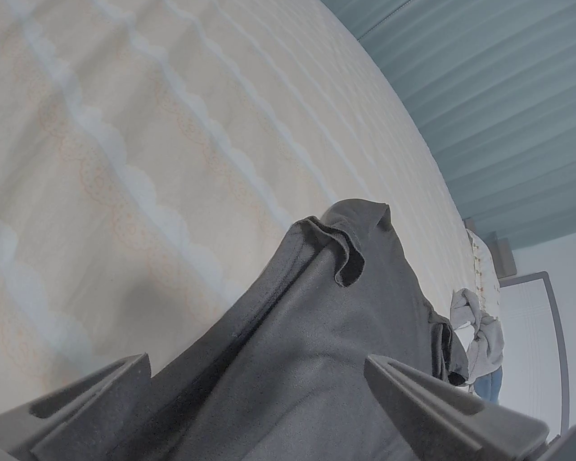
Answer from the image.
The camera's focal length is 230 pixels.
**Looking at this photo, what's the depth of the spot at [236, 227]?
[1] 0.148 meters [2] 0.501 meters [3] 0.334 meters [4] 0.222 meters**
[1] 0.148 meters

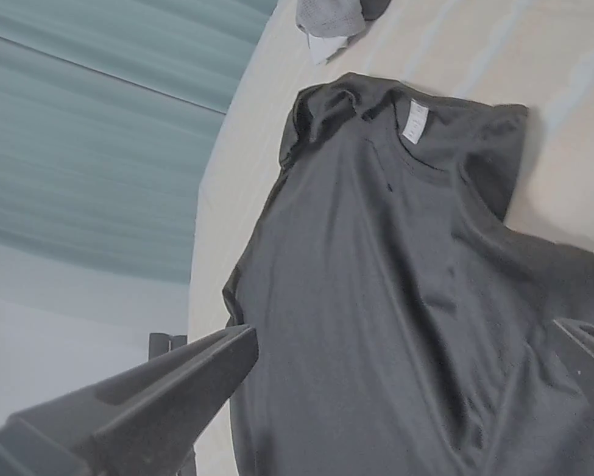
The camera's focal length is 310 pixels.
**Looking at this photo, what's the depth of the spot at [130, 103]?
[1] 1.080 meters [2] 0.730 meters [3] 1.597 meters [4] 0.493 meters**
[3] 1.597 meters

